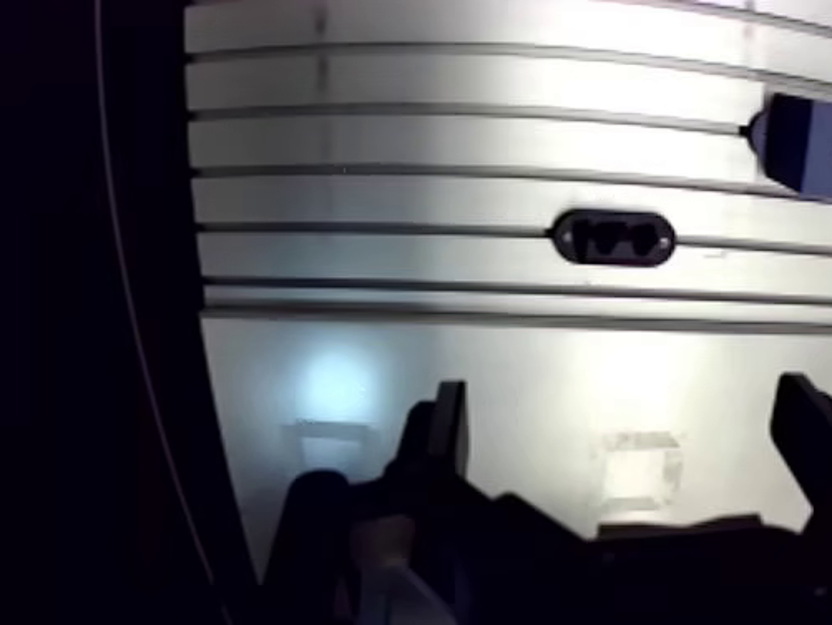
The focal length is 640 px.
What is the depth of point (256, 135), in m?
0.482
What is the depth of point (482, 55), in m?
0.468
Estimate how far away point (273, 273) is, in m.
0.531
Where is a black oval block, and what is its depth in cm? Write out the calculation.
Location: (611, 238)
Opposite edges: (547, 234), (676, 240)
Span in the image = √((676 - 547)² + (240 - 234)²) = 129 px
Actual span ≈ 11.0 cm
Distance from the camera = focal length × actual span / span in the image = 640 × 11.0 / 129 = 54.6 cm
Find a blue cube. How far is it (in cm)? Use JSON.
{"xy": [822, 147], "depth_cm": 43.2}
